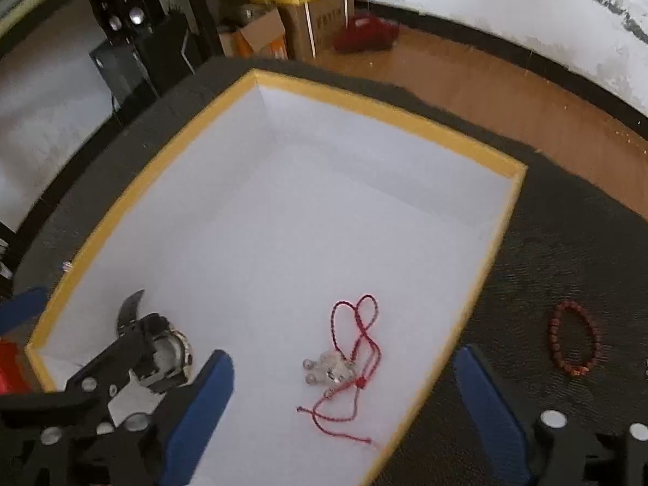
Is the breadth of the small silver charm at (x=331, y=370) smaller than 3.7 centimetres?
Yes
